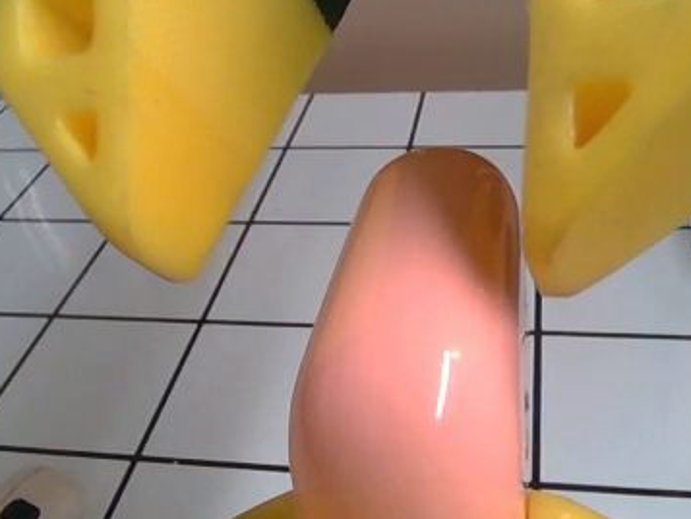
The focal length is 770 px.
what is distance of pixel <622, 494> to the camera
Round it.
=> 34 centimeters
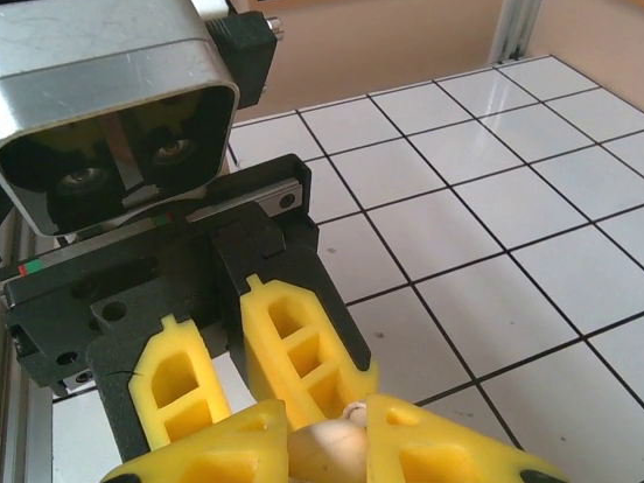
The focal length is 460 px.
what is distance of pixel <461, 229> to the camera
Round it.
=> 45 centimeters
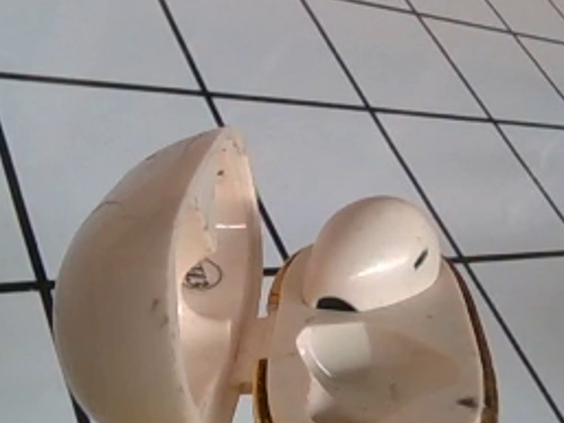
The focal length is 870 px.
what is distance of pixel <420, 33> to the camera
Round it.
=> 55 centimeters
